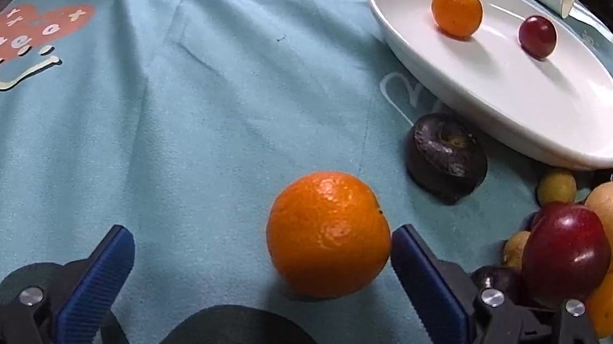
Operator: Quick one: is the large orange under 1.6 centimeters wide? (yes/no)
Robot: no
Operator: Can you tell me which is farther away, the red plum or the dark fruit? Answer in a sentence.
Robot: The red plum is further.
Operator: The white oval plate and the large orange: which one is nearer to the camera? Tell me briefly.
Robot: The large orange, I think.
